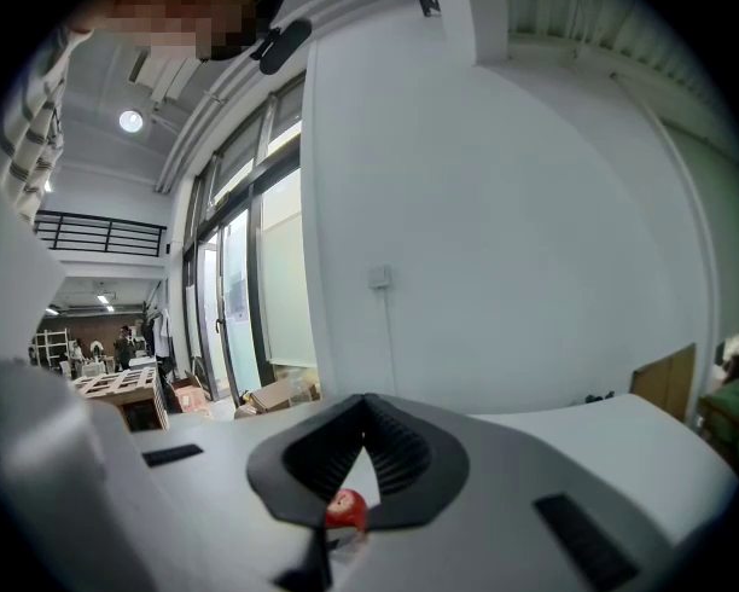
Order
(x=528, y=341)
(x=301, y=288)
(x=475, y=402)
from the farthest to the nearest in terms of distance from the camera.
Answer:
1. (x=301, y=288)
2. (x=475, y=402)
3. (x=528, y=341)

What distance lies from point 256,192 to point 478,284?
2040mm

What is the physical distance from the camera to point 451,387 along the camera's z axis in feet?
1.956

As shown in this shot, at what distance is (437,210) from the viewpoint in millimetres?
631

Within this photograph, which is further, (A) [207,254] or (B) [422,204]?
(A) [207,254]

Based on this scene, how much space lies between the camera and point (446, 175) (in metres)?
0.614

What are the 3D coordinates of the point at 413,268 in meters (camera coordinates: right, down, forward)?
(0.165, -0.102, 0.669)

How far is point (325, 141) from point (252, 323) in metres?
1.501

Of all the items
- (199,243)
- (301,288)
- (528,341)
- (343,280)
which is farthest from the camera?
(199,243)

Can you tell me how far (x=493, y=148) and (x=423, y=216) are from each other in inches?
16.82

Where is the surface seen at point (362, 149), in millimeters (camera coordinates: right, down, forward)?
(-30, -717, 756)

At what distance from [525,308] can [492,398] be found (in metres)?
0.335

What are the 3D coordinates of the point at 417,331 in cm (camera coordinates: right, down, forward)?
(17.7, 13.2, 65.9)

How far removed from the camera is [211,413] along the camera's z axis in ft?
5.232

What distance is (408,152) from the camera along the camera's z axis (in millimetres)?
670

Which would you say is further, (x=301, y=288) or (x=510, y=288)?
(x=301, y=288)

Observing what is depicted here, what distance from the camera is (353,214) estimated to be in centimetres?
77.2

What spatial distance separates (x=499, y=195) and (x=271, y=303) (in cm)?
166.7

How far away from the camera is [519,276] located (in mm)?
518

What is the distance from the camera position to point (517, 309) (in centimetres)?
51.8

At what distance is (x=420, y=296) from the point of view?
656mm

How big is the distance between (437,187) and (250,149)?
2650mm

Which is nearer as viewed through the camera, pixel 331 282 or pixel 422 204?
pixel 422 204
